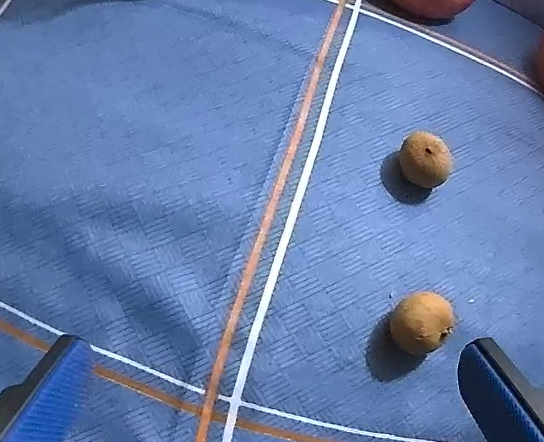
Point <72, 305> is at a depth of 162 mm.
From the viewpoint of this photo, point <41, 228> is 170 mm away.
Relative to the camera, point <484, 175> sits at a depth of 217 mm.
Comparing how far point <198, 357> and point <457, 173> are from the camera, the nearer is point <198, 357>.
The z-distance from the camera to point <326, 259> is 187 mm.
